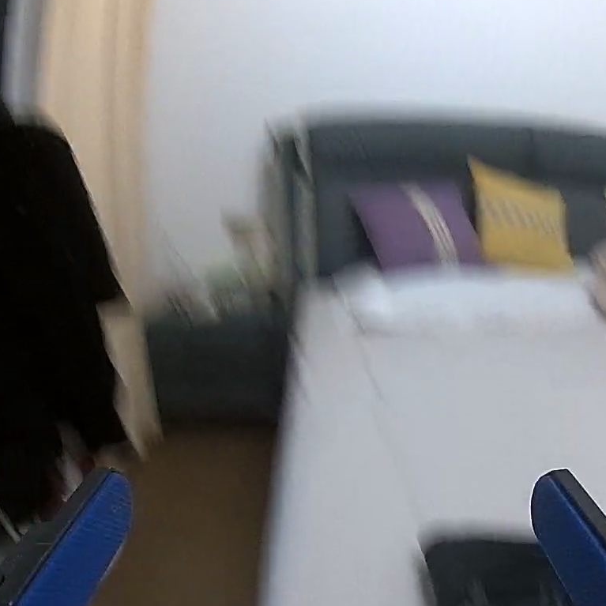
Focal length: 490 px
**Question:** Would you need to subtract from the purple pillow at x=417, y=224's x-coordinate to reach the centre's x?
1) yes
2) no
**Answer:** 1

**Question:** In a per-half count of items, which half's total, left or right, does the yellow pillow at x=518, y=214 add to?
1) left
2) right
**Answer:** 2

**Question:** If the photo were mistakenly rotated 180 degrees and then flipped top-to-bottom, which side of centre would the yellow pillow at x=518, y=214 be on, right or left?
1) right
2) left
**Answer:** 2

